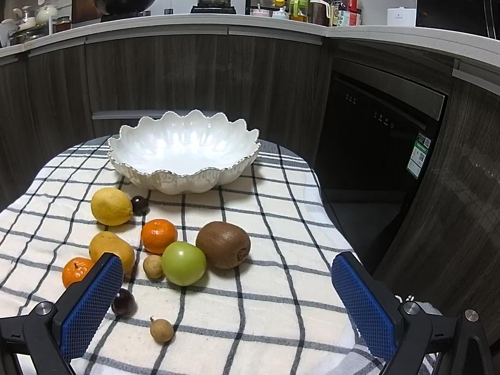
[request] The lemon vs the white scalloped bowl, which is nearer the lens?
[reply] The lemon.
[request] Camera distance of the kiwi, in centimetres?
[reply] Approximately 26.6 cm.
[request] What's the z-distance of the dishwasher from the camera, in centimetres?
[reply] Approximately 54.5 cm.
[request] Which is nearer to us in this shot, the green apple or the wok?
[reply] The green apple.
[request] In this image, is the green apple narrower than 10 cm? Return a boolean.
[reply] True
